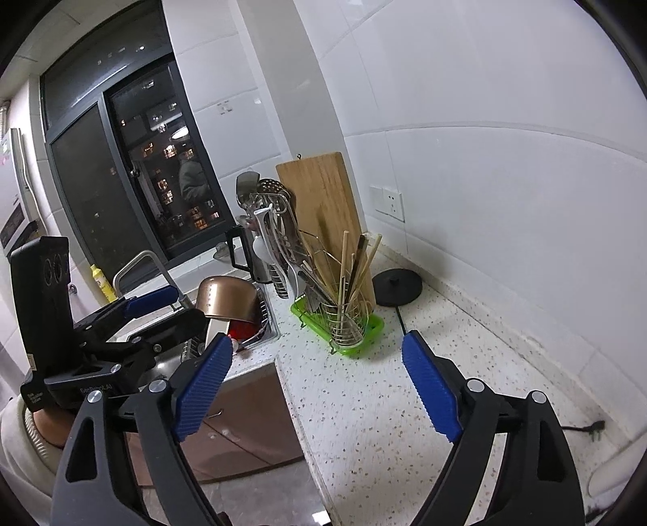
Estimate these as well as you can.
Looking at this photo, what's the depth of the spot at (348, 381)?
19.1 inches
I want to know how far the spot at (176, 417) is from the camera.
2.5 inches
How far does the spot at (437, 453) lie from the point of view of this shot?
11.6 inches
